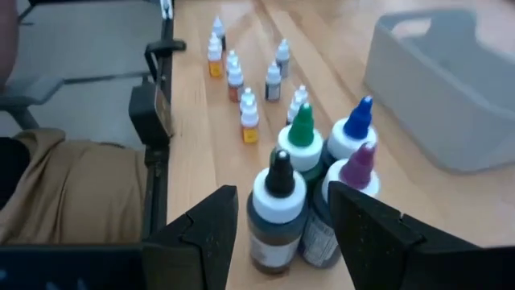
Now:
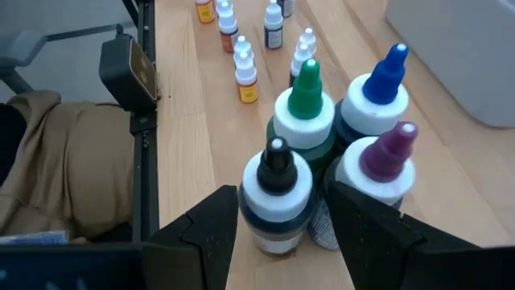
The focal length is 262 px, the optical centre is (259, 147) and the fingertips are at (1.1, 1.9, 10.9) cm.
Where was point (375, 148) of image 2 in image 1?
[349, 163]
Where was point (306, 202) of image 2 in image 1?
[302, 206]
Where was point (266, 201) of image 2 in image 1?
[270, 201]
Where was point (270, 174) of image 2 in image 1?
[276, 178]
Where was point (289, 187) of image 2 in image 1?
[289, 191]
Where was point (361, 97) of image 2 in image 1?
[342, 134]
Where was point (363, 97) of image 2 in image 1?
[343, 134]
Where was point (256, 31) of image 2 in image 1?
[258, 86]
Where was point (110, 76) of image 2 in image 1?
[137, 113]
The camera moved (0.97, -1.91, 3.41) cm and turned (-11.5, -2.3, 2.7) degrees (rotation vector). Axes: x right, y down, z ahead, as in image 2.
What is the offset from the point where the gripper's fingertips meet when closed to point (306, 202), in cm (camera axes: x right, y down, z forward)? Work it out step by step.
In image 1: (302, 206)
Lens distortion: small
Without the rotation = (302, 206) rotated by (11.5, 2.3, -2.7) degrees = (313, 150)
Disparity in y = 150 - 202 = -52 px
Pixels from centre = 150 - 147 = 3 px
Depth = (focal length × move down - pixels from centre × move ahead) / disparity = (262 × (-1.91) - 3 × 3.41) / (-52) = (-500.42 - 10.23) / (-52) = -510.65 / (-52) = 9.8 cm
Right of the camera = (x - centre x) × depth / focal length = (306 - 259) × 9.8 / 262 = 1.8 cm
Down from the camera = (y - centre y) × depth / focal length = (202 - 147) × 9.8 / 262 = 2.1 cm
From the fingertips = (right, down, depth) - fingertips = (1.8, 2.1, 9.8) - (1.1, 1.9, 10.9) = (0.7, 0.2, -1.1) cm
Between the fingers? yes
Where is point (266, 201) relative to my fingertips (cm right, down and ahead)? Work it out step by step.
In image 1: (270, 201)
Lens distortion: small
Without the rotation = (270, 201) rotated by (11.5, 2.3, -2.7) degrees = (282, 147)
Disparity in y = 147 - 201 = -54 px
Pixels from centre = 147 - 147 = 0 px
Depth = (focal length × move down - pixels from centre × move ahead) / disparity = (262 × (-1.91) - 0 × 3.41) / (-54) = (-500.42 - 0) / (-54) = -500.42 / (-54) = 9.3 cm
Right of the camera = (x - centre x) × depth / focal length = (266 - 259) × 9.3 / 262 = 0.2 cm
Down from the camera = (y - centre y) × depth / focal length = (201 - 147) × 9.3 / 262 = 1.9 cm
From the fingertips = (right, down, depth) - fingertips = (0.2, 1.9, 9.3) - (1.1, 1.9, 10.9) = (-0.9, 0.0, -1.6) cm
Between the fingers? yes
